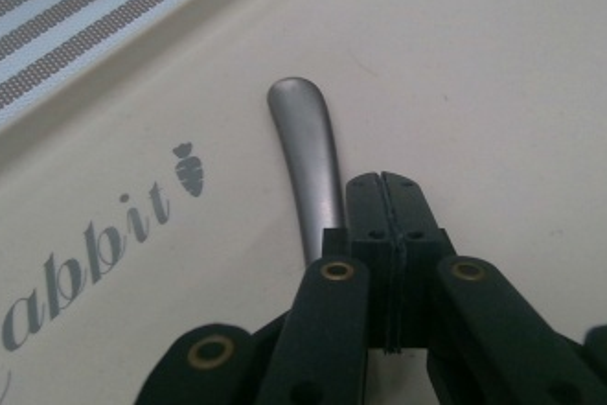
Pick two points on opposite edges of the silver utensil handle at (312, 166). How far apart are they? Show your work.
Physical span ≈ 1.5 cm
Opposite edges: (290, 172), (338, 161)
Span in pixels = √((338 - 290)² + (172 - 161)²) = 49 px
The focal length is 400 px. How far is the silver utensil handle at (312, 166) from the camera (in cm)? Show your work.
Distance from the camera = focal length × physical span / span in pixels = 400 × 1.5 / 49 = 12.2 cm
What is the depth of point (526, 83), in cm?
13.6
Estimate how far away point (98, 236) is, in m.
0.12
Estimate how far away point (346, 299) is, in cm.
6.4
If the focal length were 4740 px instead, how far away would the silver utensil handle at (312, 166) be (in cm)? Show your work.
Distance from the camera = focal length × physical span / span in pixels = 4740 × 1.5 / 49 = 145.1 cm
